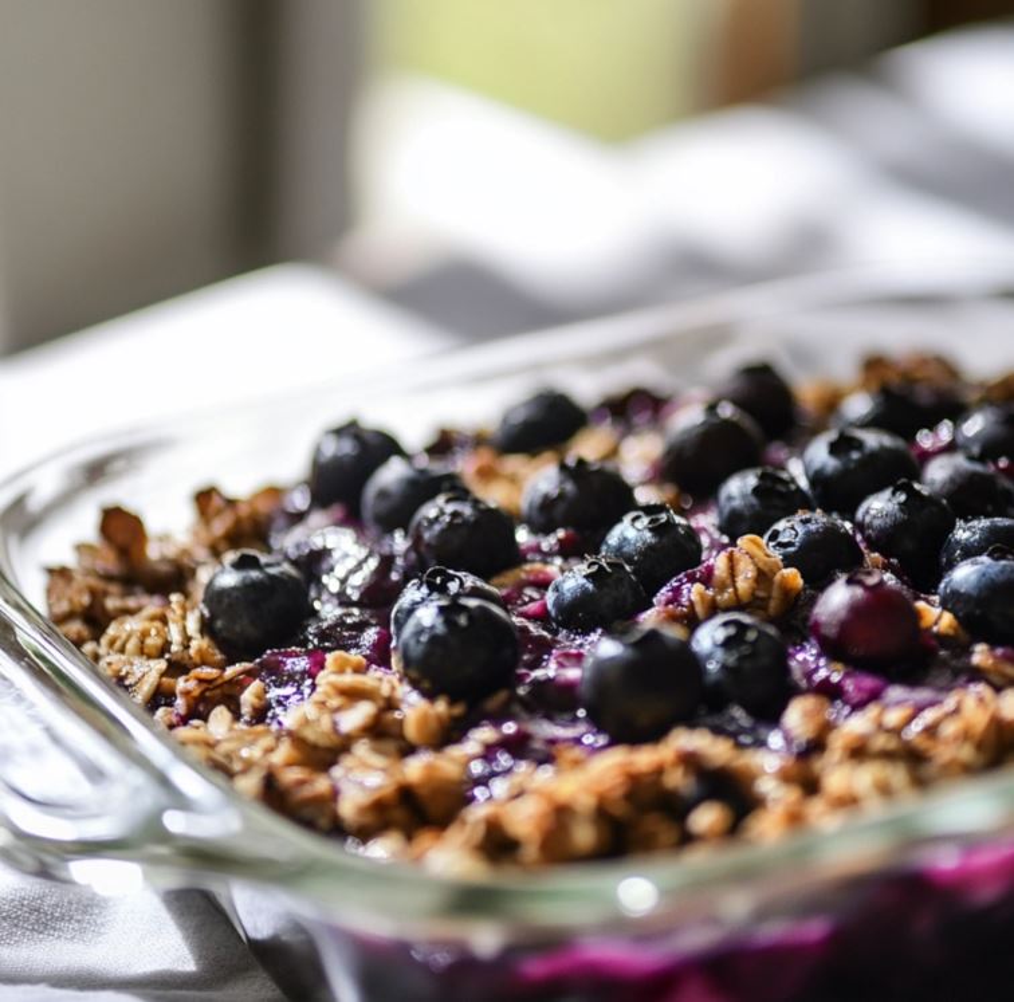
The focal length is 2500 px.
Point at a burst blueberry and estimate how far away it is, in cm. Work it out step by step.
Pixel: (640, 684)
Edges: (581, 702), (699, 668)
Apparent span = sqrt((699 - 581)^2 + (702 - 668)^2) = 123 px
Actual span ≈ 1.3 cm
Distance from the camera = focal length * actual span / apparent span = 2500 * 1.3 / 123 = 26.4 cm
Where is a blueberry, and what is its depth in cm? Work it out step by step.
Pixel: (899, 408)
Edges: (834, 413), (962, 403)
Apparent span = sqrt((962 - 834)^2 + (413 - 403)^2) = 128 px
Actual span ≈ 1.7 cm
Distance from the camera = focal length * actual span / apparent span = 2500 * 1.7 / 128 = 33.2 cm
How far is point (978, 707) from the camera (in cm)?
25.3
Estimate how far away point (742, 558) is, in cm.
28.0
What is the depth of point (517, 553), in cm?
30.0
